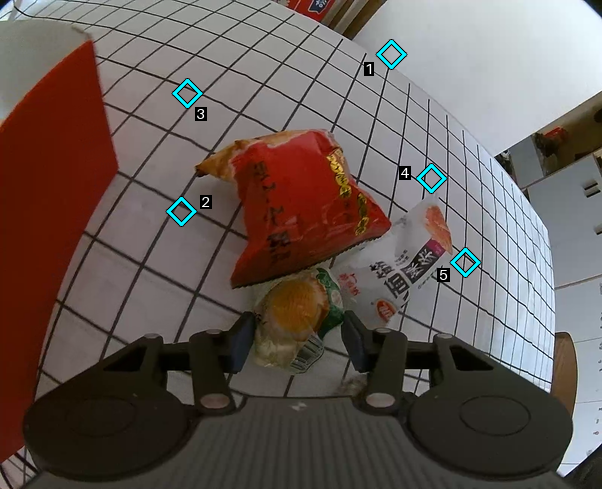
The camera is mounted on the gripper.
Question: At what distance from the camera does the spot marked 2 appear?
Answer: 17.0 centimetres

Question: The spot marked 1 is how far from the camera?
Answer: 78.1 centimetres

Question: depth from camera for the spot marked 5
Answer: 27.0 centimetres

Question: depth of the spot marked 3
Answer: 19.4 centimetres

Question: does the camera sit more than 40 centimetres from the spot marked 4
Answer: No

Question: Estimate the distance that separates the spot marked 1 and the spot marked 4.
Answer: 81.3 centimetres

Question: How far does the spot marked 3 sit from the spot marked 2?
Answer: 10.8 centimetres

